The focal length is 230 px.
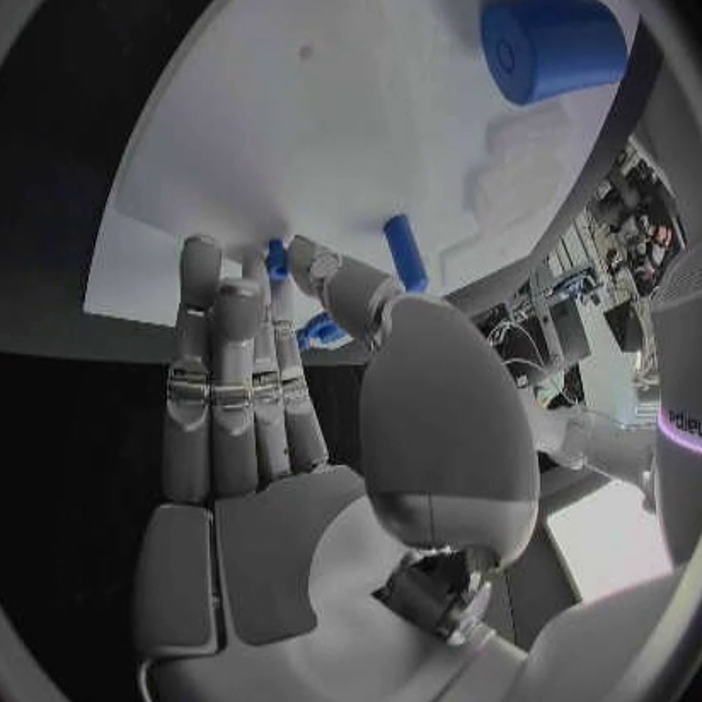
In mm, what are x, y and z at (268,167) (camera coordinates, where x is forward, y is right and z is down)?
(74, -31, -57)

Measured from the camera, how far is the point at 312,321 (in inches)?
10.46

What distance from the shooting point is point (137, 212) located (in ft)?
0.20

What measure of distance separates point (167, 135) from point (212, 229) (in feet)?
0.15

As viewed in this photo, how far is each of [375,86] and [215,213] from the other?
7.7cm

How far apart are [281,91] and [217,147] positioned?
0.03 metres

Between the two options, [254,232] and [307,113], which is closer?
[307,113]

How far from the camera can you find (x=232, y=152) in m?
0.06

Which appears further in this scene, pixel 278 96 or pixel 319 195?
pixel 319 195

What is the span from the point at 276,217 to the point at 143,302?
12.4 cm

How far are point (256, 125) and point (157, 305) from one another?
0.474ft

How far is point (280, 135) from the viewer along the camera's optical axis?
6.5 cm

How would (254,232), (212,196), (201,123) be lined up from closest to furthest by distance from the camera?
(201,123) → (212,196) → (254,232)

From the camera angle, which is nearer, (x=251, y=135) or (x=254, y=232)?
(x=251, y=135)

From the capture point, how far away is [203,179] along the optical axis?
0.216 ft

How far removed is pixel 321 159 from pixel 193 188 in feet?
0.17

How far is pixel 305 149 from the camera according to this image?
0.240ft

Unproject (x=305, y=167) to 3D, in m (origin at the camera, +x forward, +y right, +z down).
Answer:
(0.081, -0.018, -0.060)

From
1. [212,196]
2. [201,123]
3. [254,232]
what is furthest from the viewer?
[254,232]

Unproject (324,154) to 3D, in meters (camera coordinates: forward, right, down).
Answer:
(0.078, -0.010, -0.063)

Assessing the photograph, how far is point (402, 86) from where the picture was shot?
6.1 cm

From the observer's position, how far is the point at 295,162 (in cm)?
7.7

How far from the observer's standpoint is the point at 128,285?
10.5 cm
